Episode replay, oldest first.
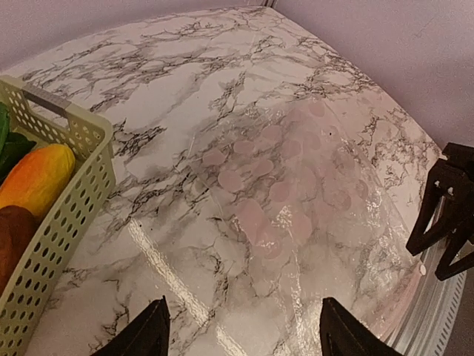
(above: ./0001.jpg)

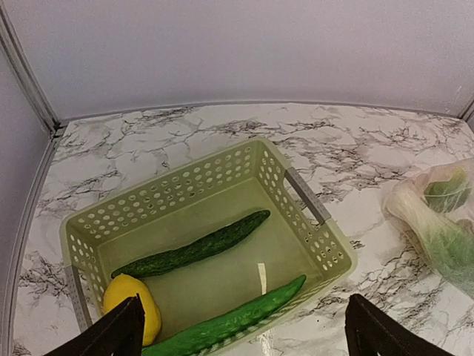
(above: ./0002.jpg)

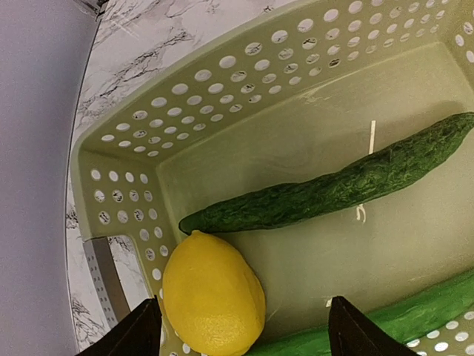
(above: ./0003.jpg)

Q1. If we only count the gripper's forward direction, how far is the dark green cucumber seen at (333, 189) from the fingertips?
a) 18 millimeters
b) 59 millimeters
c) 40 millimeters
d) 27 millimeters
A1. b) 59 millimeters

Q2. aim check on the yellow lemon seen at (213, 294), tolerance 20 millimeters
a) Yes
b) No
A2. b) No

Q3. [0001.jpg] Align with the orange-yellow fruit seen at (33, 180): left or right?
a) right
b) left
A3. b) left

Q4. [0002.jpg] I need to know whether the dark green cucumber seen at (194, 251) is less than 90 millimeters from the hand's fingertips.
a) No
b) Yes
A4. a) No

